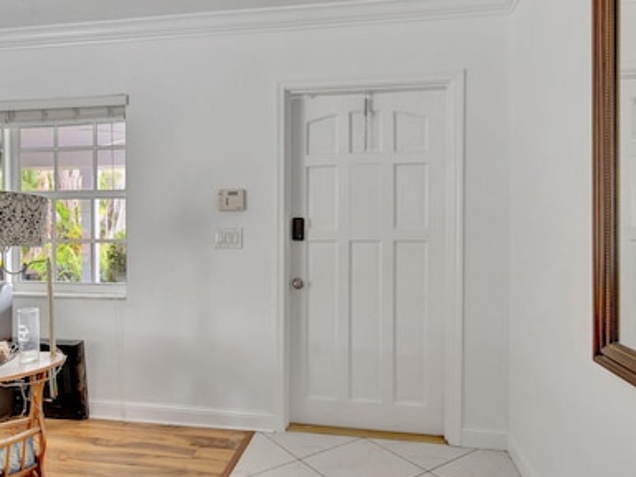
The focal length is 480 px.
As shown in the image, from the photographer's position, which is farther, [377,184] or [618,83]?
[377,184]

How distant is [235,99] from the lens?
103 inches

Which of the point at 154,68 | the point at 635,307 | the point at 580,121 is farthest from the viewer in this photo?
the point at 154,68

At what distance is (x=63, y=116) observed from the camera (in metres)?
2.74

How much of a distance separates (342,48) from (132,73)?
121cm

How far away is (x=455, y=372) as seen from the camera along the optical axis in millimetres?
2497

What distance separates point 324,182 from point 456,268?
83 centimetres

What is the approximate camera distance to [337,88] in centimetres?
254

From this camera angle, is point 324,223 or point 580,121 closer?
point 580,121

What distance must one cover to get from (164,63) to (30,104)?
2.77 feet

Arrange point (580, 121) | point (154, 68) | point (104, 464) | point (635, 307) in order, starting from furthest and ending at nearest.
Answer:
point (154, 68), point (104, 464), point (580, 121), point (635, 307)

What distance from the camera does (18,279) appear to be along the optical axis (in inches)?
118

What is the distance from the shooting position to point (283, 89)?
2565mm

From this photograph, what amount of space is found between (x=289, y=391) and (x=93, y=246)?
59.3 inches

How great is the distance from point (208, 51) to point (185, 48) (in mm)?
139

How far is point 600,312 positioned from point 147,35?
257 centimetres

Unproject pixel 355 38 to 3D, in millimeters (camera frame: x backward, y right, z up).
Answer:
(-2519, 198, 1056)

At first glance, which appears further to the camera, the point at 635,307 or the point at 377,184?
the point at 377,184

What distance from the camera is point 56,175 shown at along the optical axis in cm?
297

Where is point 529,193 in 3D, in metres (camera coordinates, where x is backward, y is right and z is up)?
(-2.12, 0.92, 0.20)

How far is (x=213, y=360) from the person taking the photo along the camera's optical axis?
270 centimetres

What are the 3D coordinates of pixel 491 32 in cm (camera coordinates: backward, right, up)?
(-242, 87, 104)

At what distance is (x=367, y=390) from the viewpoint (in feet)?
8.75
